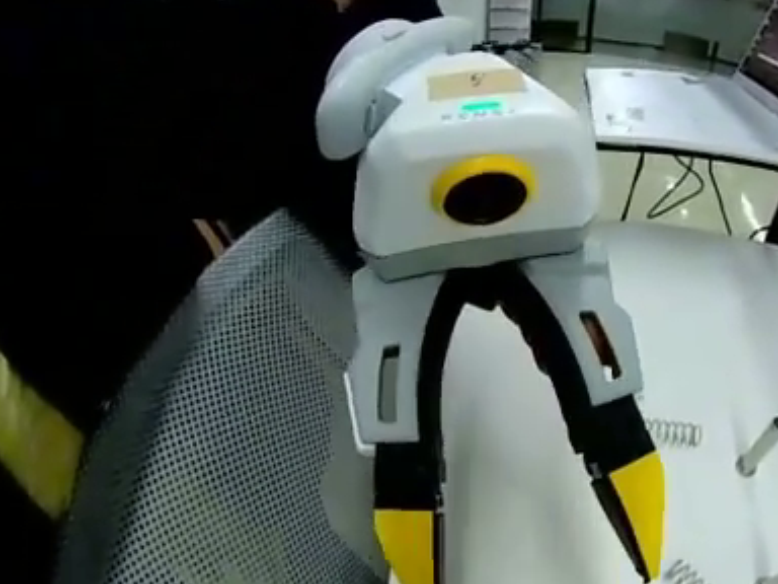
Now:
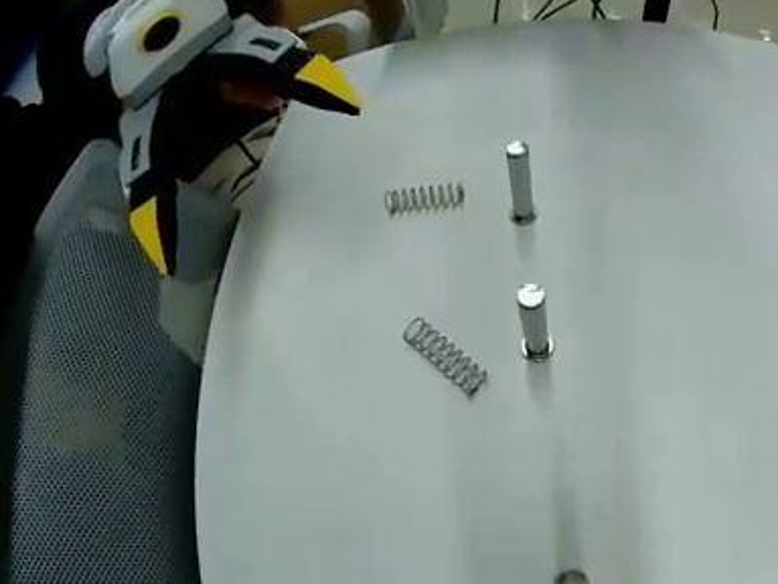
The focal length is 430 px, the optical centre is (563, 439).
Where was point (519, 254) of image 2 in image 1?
[746, 505]
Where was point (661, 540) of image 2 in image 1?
out of view
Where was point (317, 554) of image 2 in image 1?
out of view
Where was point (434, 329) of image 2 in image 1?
[685, 568]
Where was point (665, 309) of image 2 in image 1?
out of view
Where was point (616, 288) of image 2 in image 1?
out of view
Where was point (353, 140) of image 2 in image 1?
hidden
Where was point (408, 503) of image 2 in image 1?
out of view
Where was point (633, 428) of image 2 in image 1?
out of view
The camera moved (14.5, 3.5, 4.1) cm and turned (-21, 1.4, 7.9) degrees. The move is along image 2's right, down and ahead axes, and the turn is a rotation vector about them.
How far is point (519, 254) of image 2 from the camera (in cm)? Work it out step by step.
Match in image 1: (746, 505)
Lens distortion: too large to triangulate
Depth by eye: about 23.6 cm
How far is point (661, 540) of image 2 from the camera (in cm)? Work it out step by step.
Match in image 1: out of view, so can't triangulate
Depth by eye: about 20.8 cm
